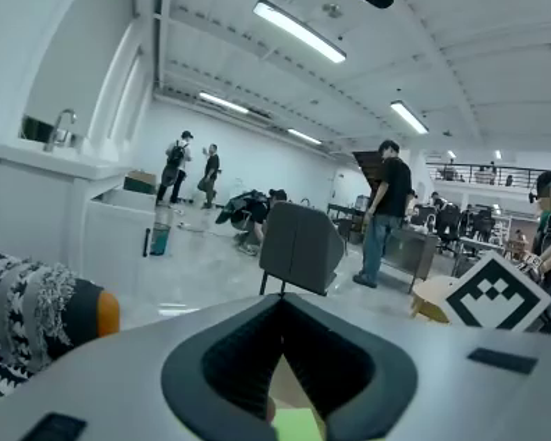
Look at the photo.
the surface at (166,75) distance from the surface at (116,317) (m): 4.94
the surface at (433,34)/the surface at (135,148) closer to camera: surface at (433,34)
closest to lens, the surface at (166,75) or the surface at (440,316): surface at (440,316)
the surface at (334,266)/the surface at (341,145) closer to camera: surface at (334,266)
